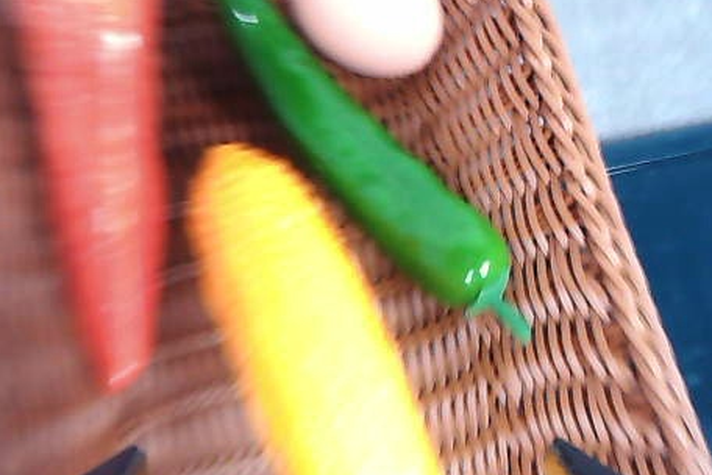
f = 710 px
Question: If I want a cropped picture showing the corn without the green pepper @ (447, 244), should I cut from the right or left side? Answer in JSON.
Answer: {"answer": "right"}

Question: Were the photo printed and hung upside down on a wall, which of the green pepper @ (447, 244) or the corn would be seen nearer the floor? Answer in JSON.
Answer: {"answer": "the green pepper"}

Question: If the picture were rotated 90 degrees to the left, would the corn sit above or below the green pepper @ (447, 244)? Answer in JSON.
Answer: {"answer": "below"}

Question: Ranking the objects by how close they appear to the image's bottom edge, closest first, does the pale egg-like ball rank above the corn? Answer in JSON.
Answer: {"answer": "no"}

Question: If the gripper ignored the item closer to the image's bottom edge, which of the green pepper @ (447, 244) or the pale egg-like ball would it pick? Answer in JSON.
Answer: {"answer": "the pale egg-like ball"}

